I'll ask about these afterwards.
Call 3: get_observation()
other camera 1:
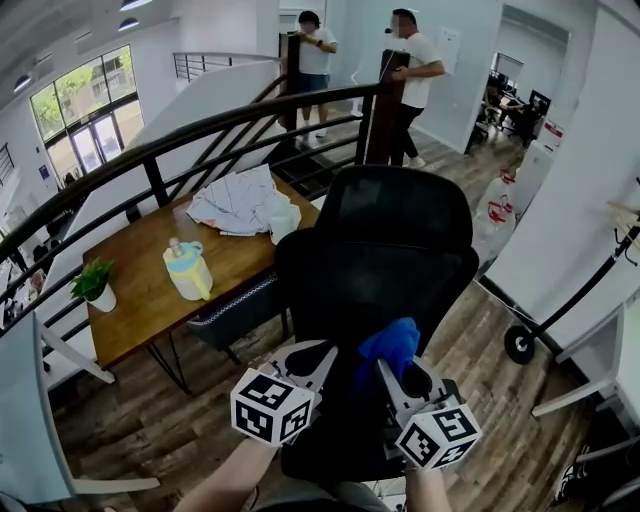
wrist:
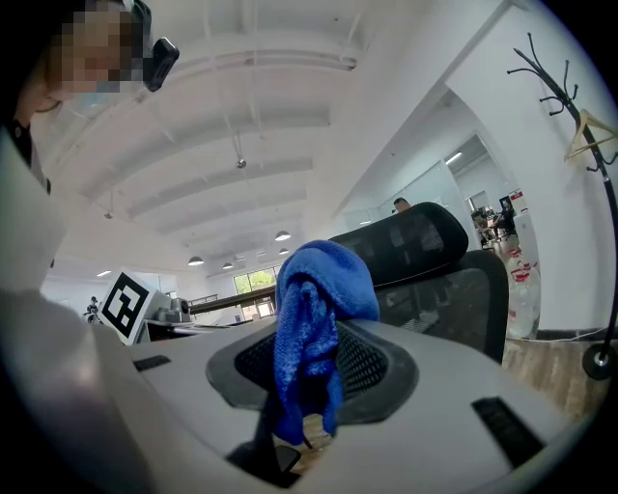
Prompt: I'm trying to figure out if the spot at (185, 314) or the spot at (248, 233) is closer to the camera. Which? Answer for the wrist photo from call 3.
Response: The spot at (185, 314) sits closer.

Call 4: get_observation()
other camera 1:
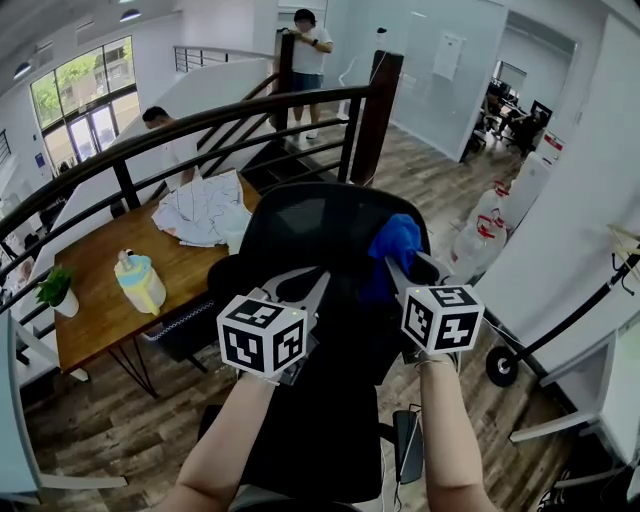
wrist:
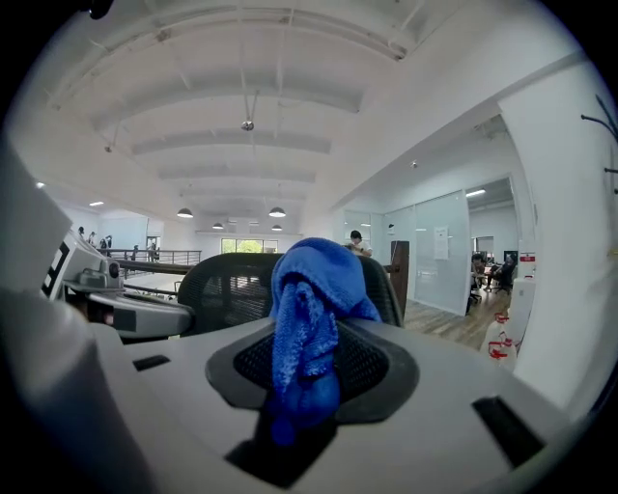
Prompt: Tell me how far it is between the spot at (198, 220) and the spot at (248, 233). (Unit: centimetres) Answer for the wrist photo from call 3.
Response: Around 203 centimeters.

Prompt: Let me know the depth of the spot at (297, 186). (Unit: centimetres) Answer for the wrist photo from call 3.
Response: Somewhere near 430 centimeters.

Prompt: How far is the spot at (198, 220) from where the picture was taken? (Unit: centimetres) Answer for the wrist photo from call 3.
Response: 403 centimeters from the camera.

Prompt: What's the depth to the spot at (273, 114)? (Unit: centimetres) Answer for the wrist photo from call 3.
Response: Roughly 200 centimeters.

